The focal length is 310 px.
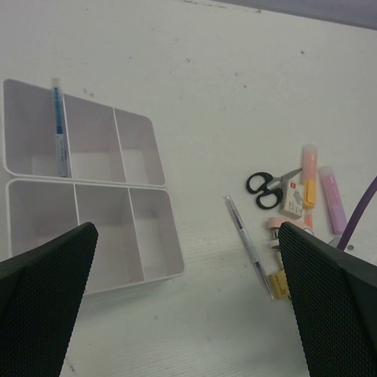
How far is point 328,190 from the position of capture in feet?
1.603

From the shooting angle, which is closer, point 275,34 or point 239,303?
point 239,303

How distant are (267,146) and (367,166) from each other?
0.212m

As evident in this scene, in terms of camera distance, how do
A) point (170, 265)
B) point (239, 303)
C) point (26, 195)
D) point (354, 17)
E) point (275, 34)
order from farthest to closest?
1. point (354, 17)
2. point (275, 34)
3. point (239, 303)
4. point (170, 265)
5. point (26, 195)

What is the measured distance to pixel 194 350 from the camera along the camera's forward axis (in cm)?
35.2

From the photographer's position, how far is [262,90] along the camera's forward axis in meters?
0.545

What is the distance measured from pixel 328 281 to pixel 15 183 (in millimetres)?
229

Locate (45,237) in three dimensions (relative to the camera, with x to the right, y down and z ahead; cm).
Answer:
(-15.8, 5.4, 34.3)

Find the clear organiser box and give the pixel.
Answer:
(6,183)

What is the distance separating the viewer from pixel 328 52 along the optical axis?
2.131ft

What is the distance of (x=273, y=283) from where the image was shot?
403 mm

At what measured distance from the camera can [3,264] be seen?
0.316 ft

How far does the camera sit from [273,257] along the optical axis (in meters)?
0.426

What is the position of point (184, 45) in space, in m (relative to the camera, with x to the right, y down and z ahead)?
(-0.007, -0.247, 0.530)

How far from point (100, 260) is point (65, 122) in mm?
160

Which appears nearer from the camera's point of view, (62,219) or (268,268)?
(62,219)

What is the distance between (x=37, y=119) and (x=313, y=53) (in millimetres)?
568

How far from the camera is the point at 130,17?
1.702 ft
